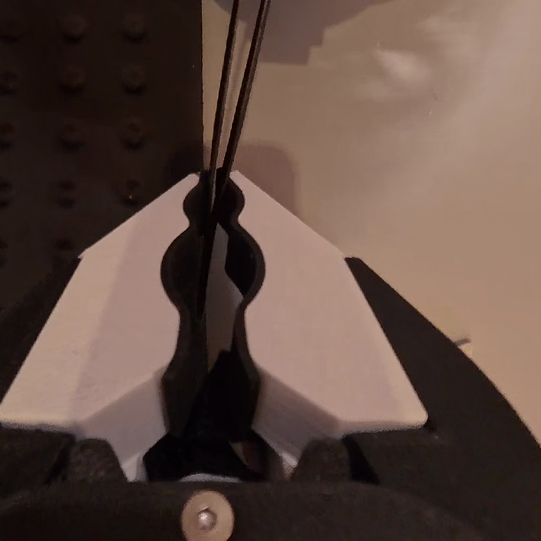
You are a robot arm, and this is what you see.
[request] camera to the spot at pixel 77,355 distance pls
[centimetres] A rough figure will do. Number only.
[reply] 7
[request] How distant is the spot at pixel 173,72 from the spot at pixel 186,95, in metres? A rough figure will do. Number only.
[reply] 0.01
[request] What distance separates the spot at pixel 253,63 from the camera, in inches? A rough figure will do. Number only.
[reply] 5
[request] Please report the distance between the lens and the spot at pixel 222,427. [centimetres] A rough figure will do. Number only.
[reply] 17
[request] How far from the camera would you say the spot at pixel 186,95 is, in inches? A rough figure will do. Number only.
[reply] 6
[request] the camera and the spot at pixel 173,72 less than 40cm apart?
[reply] Yes.
